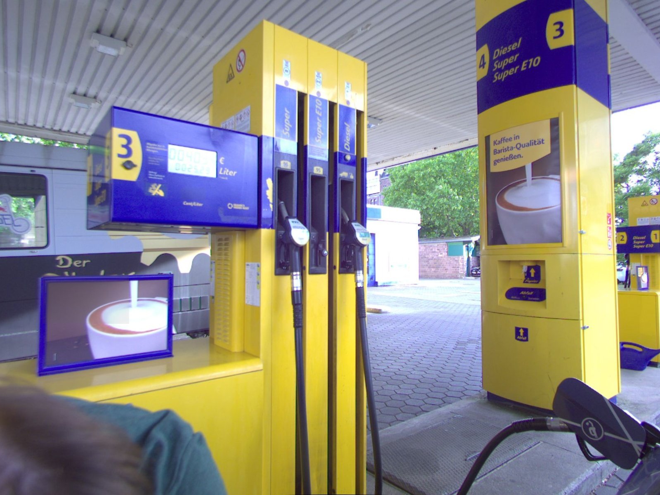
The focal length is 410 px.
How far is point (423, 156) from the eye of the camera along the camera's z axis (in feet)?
42.1

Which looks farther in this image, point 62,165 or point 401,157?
point 401,157

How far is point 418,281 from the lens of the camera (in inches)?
1004

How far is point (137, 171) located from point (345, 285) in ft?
31.5

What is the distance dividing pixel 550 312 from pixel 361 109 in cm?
1221

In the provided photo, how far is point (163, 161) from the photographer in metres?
1.18

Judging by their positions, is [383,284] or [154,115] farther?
[383,284]

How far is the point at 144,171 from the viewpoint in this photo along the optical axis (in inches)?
54.5

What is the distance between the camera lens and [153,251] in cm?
485

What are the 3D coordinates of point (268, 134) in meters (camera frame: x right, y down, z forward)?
(-0.21, -0.38, 1.44)

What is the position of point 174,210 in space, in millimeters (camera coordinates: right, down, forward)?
(-463, -108, 1229)

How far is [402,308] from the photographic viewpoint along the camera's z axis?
12.2 m

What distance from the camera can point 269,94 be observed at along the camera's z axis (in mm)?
1660

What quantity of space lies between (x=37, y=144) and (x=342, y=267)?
777 centimetres

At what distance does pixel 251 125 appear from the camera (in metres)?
1.44

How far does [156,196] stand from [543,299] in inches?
700

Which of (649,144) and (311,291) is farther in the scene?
(649,144)

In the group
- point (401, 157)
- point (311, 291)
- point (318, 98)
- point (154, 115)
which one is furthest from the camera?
point (401, 157)

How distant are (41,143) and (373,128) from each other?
4412mm

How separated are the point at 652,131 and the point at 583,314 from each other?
57.8 feet

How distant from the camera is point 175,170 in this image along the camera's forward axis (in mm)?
1251

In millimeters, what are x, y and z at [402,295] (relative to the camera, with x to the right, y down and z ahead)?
(3151, 1993, 17567)

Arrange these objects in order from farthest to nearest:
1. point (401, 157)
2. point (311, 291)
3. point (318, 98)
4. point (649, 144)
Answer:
point (649, 144) > point (401, 157) > point (311, 291) > point (318, 98)
